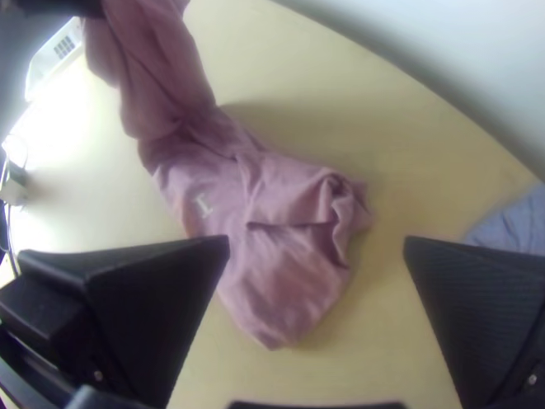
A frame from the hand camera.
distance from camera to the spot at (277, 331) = 28 cm
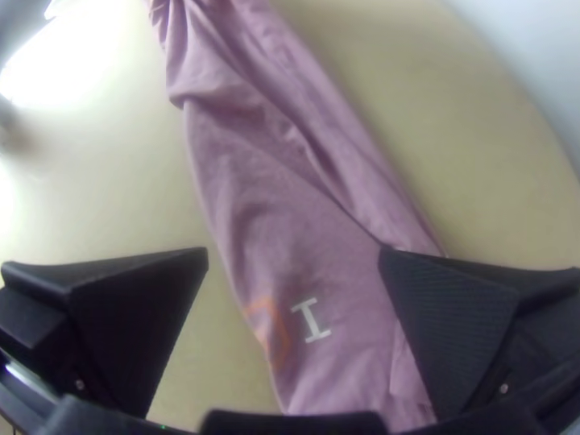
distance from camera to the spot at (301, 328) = 18 cm
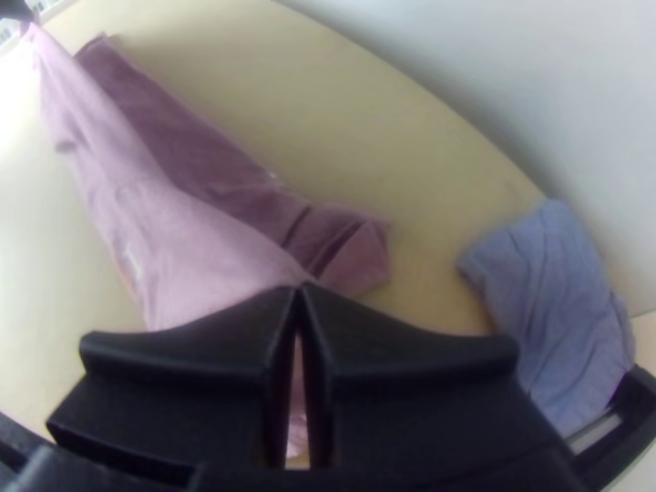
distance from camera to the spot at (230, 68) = 32 cm
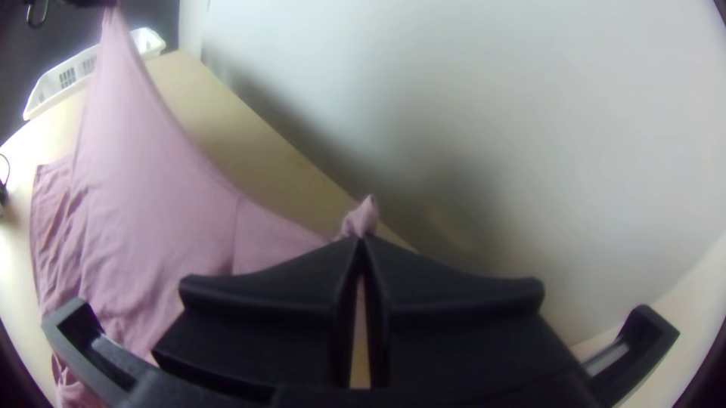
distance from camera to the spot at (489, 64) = 37 cm
